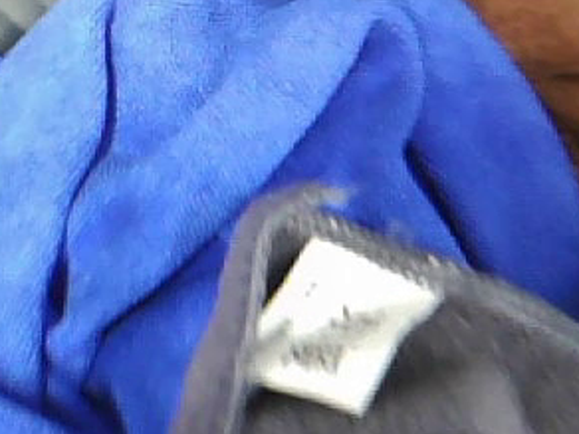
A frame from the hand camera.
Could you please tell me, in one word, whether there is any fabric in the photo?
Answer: Yes
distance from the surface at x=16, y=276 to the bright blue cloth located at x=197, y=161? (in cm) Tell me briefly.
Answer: ~4.2 cm
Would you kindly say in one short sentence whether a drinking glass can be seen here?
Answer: No, there is no drinking glass in view.
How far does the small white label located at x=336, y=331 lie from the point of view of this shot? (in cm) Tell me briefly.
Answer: Looks like 17.1 cm.
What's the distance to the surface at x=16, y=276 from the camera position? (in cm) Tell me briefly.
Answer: The surface at x=16, y=276 sits about 18.6 cm away.
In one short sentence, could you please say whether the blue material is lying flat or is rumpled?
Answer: The blue material is rumpled, with several folds.
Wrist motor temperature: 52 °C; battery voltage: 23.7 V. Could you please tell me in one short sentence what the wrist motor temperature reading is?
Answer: The wrist motor temperature is 52 °C.
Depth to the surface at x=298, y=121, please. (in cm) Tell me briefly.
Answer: Depth: 19.9 cm.
